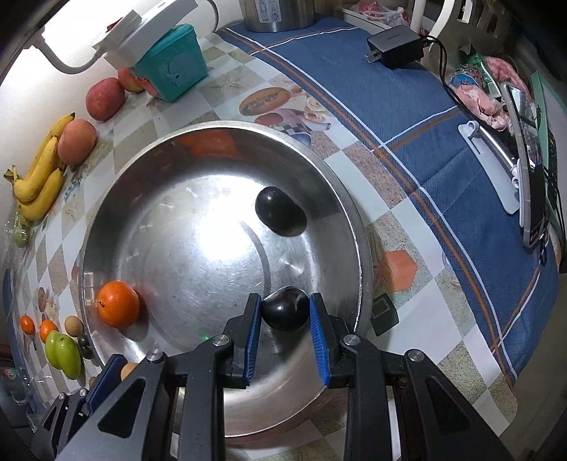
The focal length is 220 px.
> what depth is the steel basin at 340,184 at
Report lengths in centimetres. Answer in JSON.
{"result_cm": 12.0}
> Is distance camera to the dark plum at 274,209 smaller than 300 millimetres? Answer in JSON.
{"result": true}
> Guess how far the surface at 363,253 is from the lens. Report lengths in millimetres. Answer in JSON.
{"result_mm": 110}
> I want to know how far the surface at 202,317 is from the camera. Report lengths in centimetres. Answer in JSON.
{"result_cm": 14.6}
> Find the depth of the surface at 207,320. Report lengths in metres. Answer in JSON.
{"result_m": 0.145}
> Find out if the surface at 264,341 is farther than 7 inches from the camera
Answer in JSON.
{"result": false}
